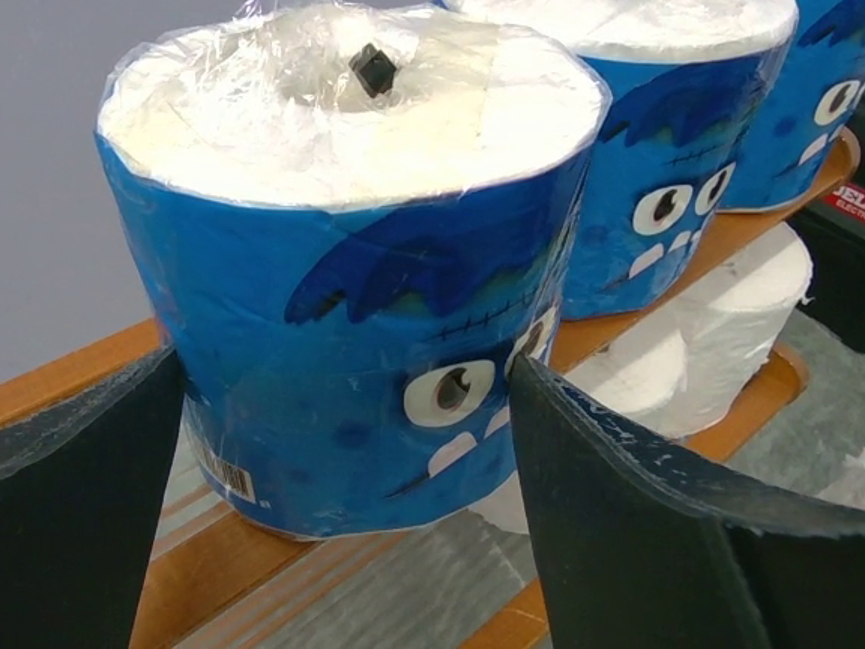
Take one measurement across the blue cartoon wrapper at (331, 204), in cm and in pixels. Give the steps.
True size: about 12.3 cm
Endpoints: (258, 522), (376, 11)
Size in pixels = sqrt((376 - 258)^2 + (522 - 11)^2) = 524 px
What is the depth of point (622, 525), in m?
0.082
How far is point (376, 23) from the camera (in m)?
0.145
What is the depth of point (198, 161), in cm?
10.3
